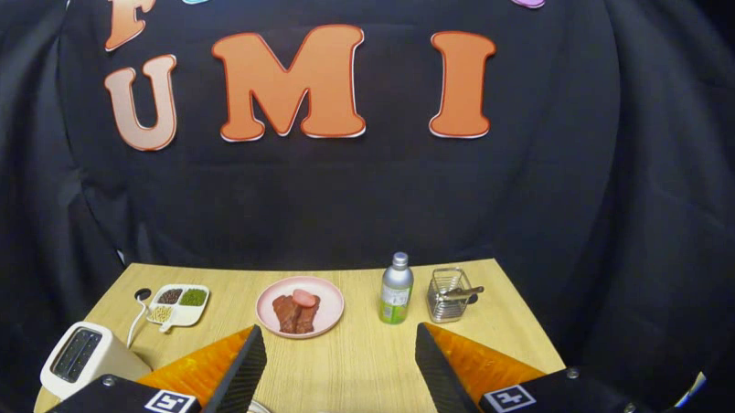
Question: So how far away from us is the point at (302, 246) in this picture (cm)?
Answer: ~85.3 centimeters

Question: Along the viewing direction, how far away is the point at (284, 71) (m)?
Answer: ~0.620 meters

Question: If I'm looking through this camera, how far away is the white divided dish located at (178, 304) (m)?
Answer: ~0.607 meters

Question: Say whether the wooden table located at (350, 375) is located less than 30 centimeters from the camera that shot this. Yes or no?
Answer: no

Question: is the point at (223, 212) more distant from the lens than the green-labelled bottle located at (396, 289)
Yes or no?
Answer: yes

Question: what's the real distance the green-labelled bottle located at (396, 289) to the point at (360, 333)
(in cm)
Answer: ~15.3 centimeters

